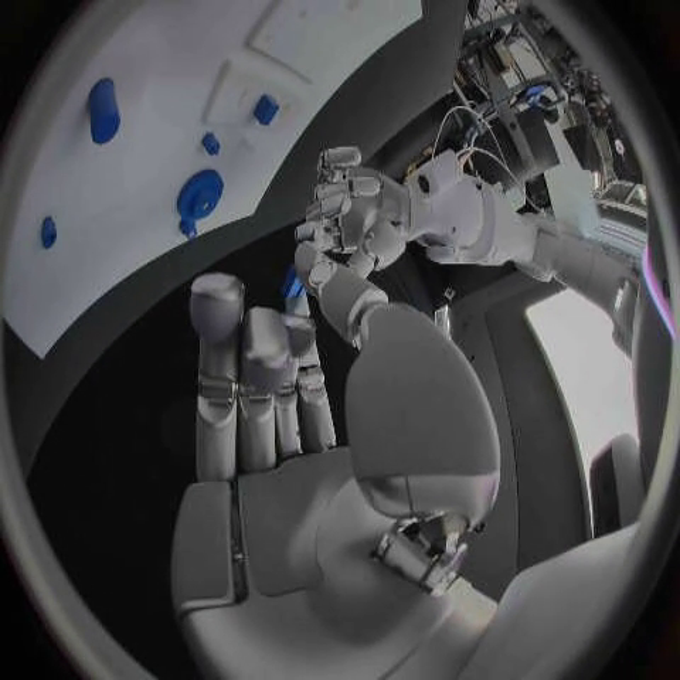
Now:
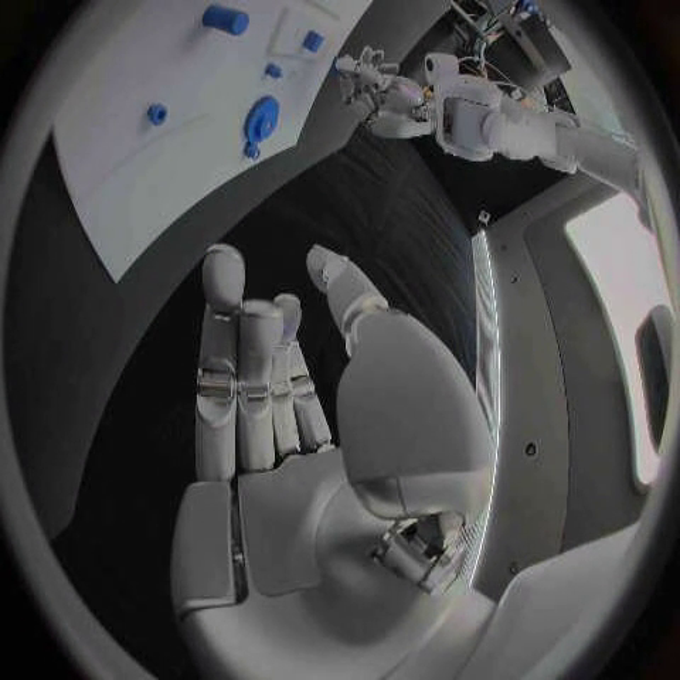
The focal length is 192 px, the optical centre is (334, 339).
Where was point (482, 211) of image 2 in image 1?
[448, 288]
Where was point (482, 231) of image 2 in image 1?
[445, 306]
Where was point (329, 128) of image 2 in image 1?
[297, 197]
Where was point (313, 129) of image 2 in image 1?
[276, 198]
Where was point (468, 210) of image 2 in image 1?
[435, 285]
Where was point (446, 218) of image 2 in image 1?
[412, 291]
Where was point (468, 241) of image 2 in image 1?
[431, 315]
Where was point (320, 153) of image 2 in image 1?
[286, 220]
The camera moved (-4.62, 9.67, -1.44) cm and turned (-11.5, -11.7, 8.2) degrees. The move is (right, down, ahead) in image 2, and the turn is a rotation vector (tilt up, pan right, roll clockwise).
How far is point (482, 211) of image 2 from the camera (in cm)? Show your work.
In image 1: (448, 288)
Lens distortion: too large to triangulate
Estimated depth ≈ 210.4 cm
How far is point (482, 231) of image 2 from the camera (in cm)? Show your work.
In image 1: (445, 306)
Lens distortion: too large to triangulate
Estimated depth ≈ 223.3 cm
